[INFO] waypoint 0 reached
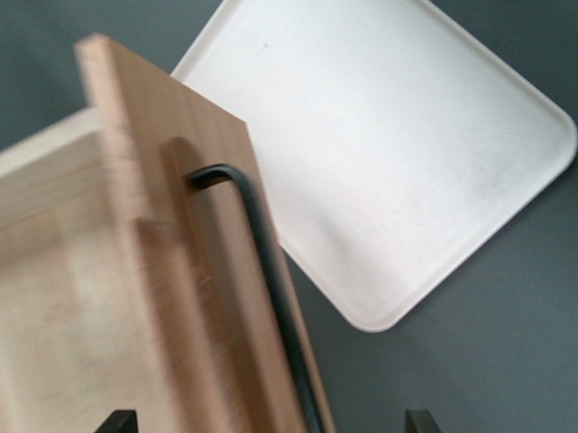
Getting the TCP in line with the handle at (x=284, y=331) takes 0.5 cm to the right and 1.4 cm up.
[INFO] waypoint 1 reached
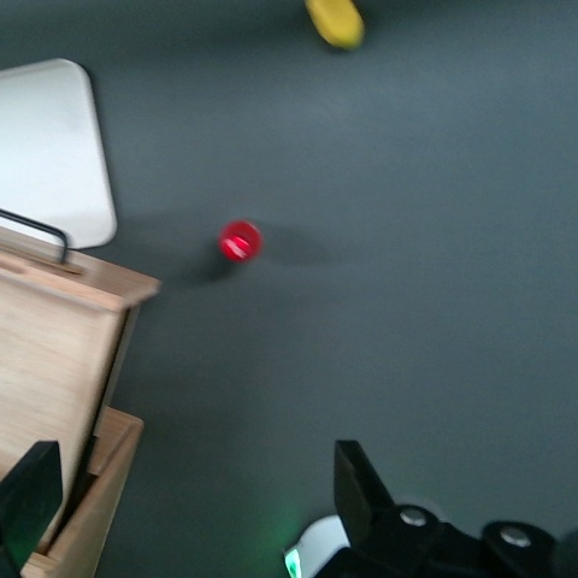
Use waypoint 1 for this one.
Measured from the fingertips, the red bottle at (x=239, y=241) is 44.8 cm away.
